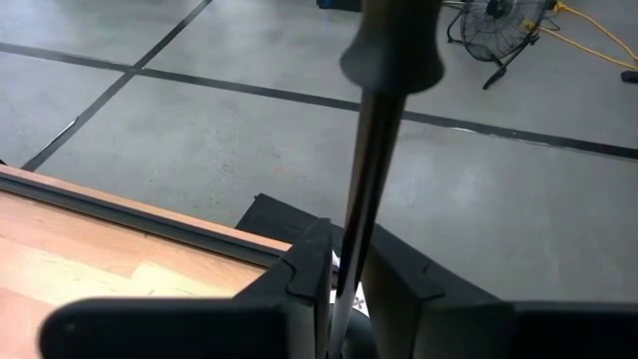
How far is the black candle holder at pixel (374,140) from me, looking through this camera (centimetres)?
5.9 cm.
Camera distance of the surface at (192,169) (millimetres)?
1526 mm, roughly.
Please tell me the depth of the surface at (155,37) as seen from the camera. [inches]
The surface at (155,37) sits about 87.8 in away.
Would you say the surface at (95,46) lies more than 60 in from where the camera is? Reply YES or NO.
YES
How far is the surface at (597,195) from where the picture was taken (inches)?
Estimated at 55.0 in.
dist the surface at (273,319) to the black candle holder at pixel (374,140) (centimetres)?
It's about 3.6 cm.
